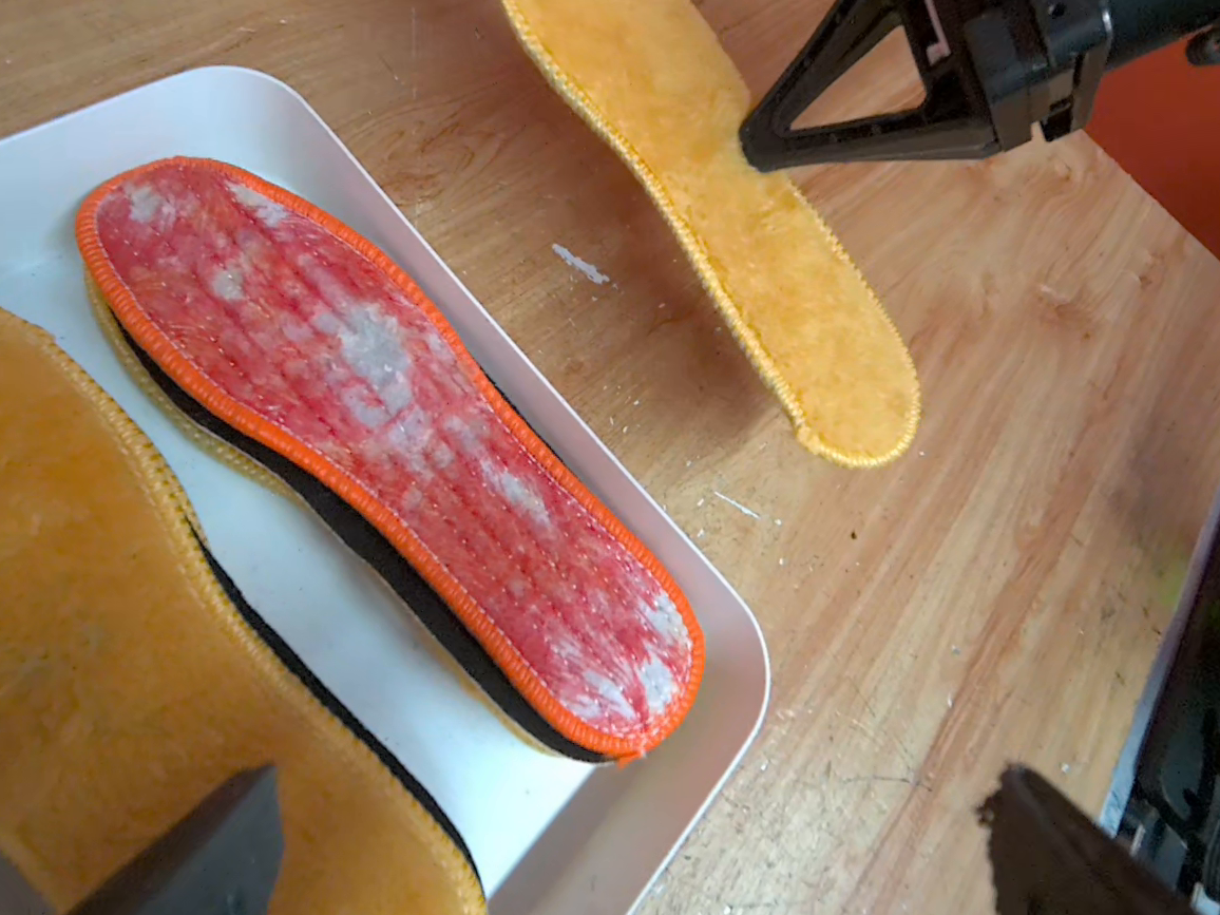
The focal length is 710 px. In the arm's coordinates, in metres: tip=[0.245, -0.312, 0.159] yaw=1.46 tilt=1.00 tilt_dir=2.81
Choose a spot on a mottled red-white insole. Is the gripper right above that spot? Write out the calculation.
Mottled red-white insole: pixel (292, 329)
Spot straight below the gripper: (476, 804)
Offset right in the image ~ -0.073 m
Offset up in the image ~ 0.123 m
Image right, in the arm's axes = (cos(yaw), sin(yaw)) = (cos(1.46), sin(1.46)) = (0.111, 0.994)
Image up, in the arm's axes = (-sin(yaw), cos(yaw)) = (-0.994, 0.111)
Move = offset right * image right + offset up * image up = -0.073 * (0.111, 0.994) + 0.123 * (-0.994, 0.111) = (-0.130, -0.059) m
Target = tip + move = (0.245, -0.312) + (-0.130, -0.059) = (0.115, -0.371) m
Distance to move = sqrt((-0.130)**2 + (-0.059)**2) = 0.143 m
Lined up (within 0.02 m)? 0.143 >= 0.02, so no
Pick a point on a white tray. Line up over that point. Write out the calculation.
White tray: pixel (574, 835)
Spot straight below the gripper: (476, 804)
Offset right in the image ~ 0.030 m
Offset up in the image ~ -0.008 m
Image right, in the arm's axes = (cos(yaw), sin(yaw)) = (cos(1.46), sin(1.46)) = (0.111, 0.994)
Image up, in the arm's axes = (-sin(yaw), cos(yaw)) = (-0.994, 0.111)
Move = offset right * image right + offset up * image up = 0.030 * (0.111, 0.994) + (-0.008) * (-0.994, 0.111) = (0.011, 0.029) m
Target = tip + move = (0.245, -0.312) + (0.011, 0.029) = (0.256, -0.283) m
Distance to move = sqrt(0.011**2 + 0.029**2) = 0.031 m
Lined up before the move (within 0.02 m)? 0.031 >= 0.02, so no
